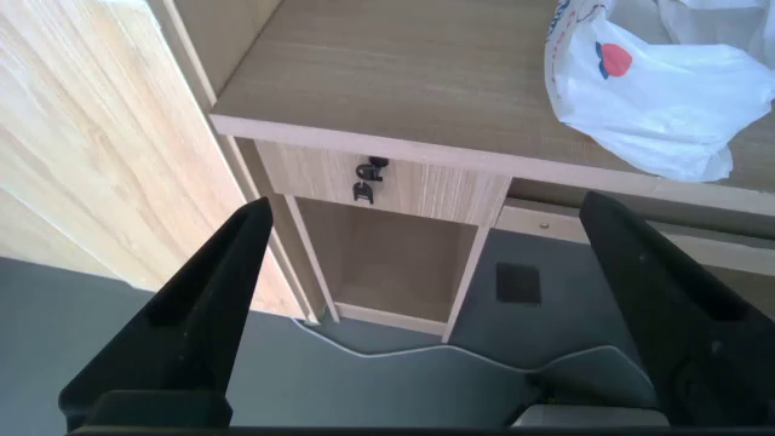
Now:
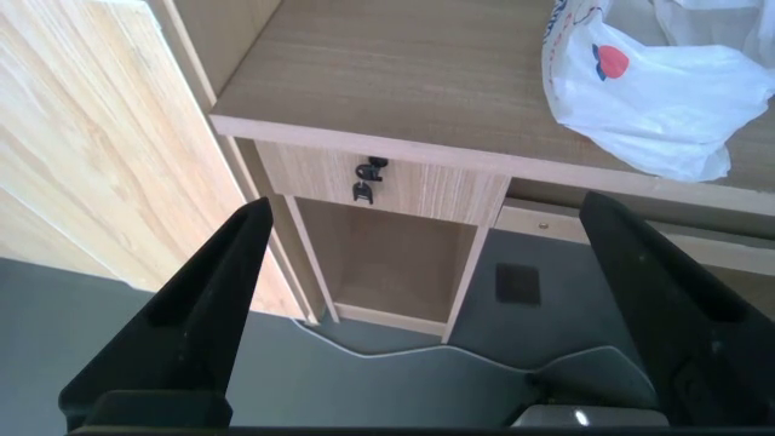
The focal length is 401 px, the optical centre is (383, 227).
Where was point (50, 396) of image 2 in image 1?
[50, 396]
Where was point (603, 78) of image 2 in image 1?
[606, 76]
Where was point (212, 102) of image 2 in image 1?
[212, 102]
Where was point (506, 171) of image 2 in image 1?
[507, 171]
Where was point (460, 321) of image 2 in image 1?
[461, 321]
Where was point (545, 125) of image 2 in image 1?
[547, 124]
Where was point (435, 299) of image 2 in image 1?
[435, 299]
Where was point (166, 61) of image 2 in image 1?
[166, 60]
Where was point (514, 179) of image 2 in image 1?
[515, 180]
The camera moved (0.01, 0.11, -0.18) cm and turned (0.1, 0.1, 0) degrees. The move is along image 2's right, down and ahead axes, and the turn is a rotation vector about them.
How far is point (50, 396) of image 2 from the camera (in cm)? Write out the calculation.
Same point in image 1: (50, 396)
Lens distortion: small
With the camera's turn undone = (50, 396) rotated by (-0.1, -0.1, 0) degrees = (49, 397)
Disparity in x = 49 − 50 = -1 px, too small to triangulate
Estimated depth ≈ 95.5 cm
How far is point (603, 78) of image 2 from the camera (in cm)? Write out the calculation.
Same point in image 1: (606, 76)
Lens distortion: small
With the camera's turn undone = (606, 76) rotated by (-0.1, -0.1, 0) degrees = (605, 77)
Disparity in x = 605 − 603 = 2 px, too small to triangulate
Estimated depth ≈ 31.7 cm
